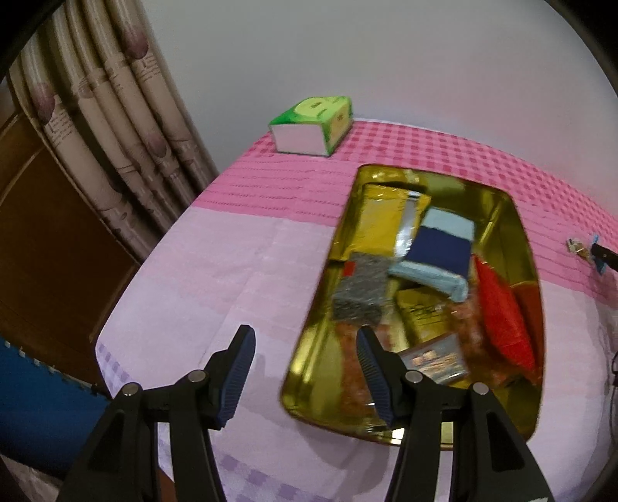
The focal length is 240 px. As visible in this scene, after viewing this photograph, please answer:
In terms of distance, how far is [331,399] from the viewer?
5.86 inches

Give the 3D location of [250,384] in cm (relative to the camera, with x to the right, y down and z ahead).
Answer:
(-4.3, 9.4, 16.9)

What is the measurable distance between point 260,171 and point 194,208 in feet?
0.378

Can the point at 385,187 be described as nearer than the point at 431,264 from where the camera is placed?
No

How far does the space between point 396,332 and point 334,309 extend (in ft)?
0.170

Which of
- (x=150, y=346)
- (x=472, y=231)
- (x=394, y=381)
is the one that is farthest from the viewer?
(x=150, y=346)

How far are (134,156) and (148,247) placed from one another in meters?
0.292

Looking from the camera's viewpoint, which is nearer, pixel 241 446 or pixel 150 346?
pixel 241 446

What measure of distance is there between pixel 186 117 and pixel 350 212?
0.712m

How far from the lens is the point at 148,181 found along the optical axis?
0.569m

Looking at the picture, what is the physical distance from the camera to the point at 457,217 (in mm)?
196

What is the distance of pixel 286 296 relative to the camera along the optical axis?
210 millimetres

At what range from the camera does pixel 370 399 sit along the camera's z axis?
12.6cm

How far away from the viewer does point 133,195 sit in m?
0.545

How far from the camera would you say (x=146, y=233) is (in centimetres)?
62.2

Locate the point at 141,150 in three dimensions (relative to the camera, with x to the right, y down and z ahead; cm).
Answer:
(-47.9, -34.2, 51.0)

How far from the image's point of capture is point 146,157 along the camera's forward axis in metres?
0.537

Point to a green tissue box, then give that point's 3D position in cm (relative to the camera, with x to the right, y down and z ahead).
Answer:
(313,125), at (1.2, -20.1, 29.5)
